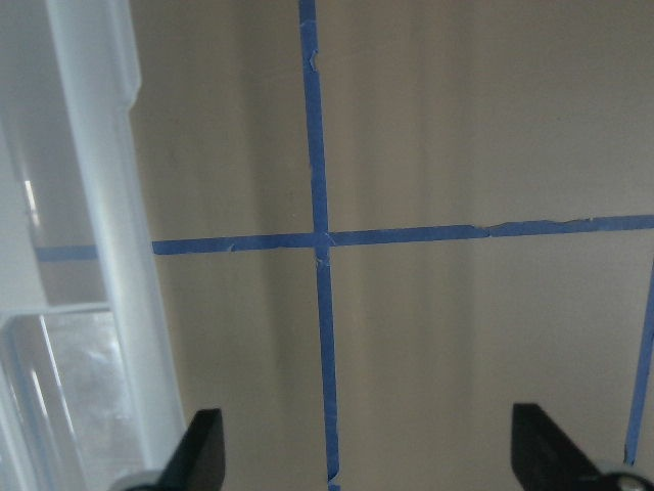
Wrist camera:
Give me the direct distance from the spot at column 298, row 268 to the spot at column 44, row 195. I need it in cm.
The distance is about 17.4 cm.

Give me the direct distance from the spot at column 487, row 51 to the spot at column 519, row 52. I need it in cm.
The distance is about 2.0 cm.

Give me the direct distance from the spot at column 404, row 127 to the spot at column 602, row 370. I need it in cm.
The distance is about 23.9 cm.

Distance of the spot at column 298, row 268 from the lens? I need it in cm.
It's 32.8 cm away.

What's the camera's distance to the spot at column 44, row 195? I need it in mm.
Depth: 309 mm.

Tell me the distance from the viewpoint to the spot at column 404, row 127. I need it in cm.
Roughly 30.4 cm from the viewpoint.

